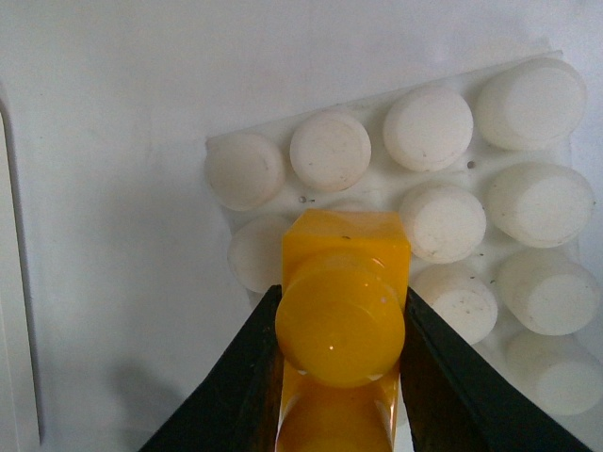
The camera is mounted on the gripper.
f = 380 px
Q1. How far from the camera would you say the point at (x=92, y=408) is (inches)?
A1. 7.8in or so.

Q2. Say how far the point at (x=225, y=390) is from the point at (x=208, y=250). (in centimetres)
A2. It's about 10.8cm.

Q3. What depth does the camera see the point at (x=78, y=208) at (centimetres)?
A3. Approximately 17.4cm.

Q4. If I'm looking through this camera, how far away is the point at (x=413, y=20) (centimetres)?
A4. It's roughly 13.3cm from the lens.

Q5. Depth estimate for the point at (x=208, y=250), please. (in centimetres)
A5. About 16.7cm.

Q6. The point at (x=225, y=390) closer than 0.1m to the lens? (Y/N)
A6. Y.

